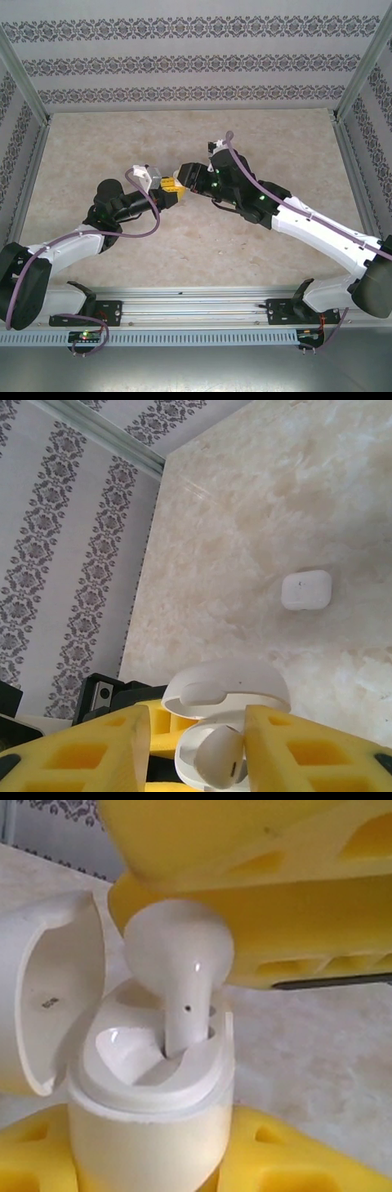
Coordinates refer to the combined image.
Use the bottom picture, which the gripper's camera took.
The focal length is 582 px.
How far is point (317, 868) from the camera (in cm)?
6.3
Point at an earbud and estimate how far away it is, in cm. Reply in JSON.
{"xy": [178, 956], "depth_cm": 7.6}
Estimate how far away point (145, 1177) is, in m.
0.066
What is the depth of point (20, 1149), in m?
0.073
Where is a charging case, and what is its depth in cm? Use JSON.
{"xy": [149, 1119], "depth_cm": 6.4}
